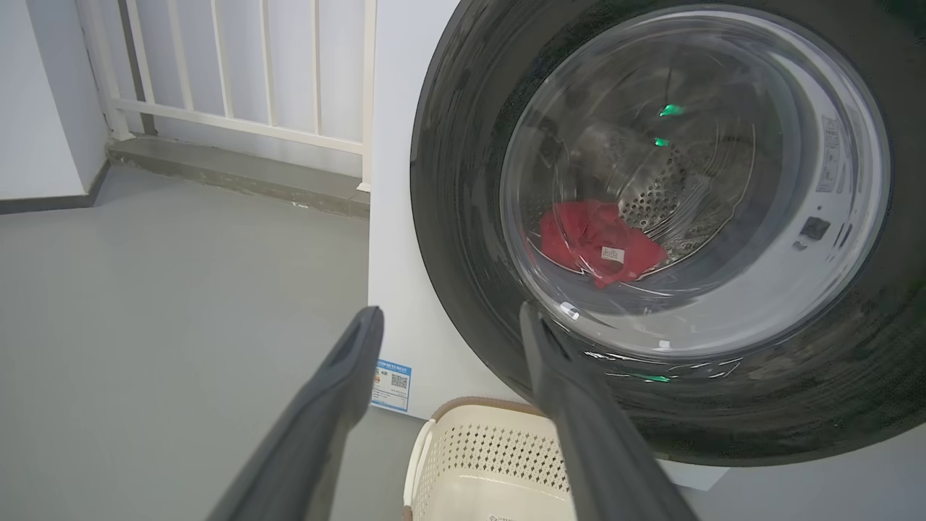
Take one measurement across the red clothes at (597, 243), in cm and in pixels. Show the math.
Real size ≈ 9.4 cm
Edge pixels: (573, 269), (622, 218)
Size in the image = √((622 - 573)² + (269 - 218)²) = 71 px
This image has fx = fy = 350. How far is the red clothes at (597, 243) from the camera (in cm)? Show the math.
Depth = focal length × real size / size in the image = 350 × 9.4 / 71 = 46.3 cm
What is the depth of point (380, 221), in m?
0.413
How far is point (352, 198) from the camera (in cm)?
109.7
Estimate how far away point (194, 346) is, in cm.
64.1
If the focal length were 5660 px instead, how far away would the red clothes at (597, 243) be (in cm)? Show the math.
Depth = focal length × real size / size in the image = 5660 × 9.4 / 71 = 749.4 cm
